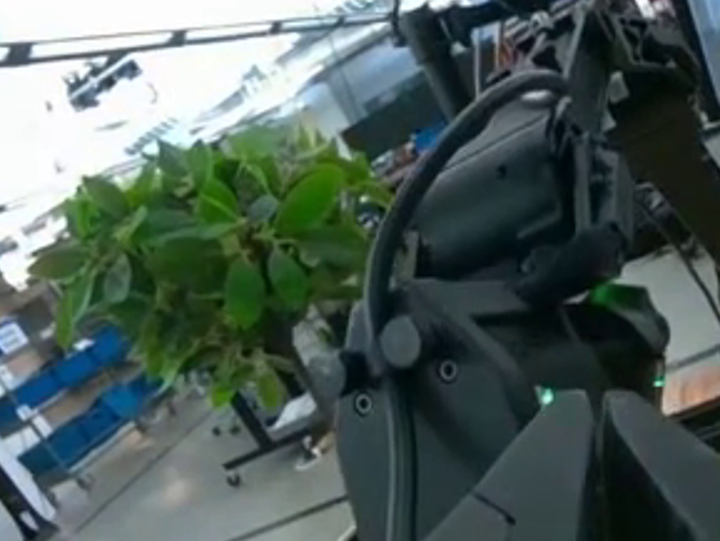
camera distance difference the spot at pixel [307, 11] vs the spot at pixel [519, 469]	509.3 cm
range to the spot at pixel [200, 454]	629.4 cm
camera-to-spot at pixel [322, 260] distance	52.4 cm
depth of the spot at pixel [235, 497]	514.5 cm
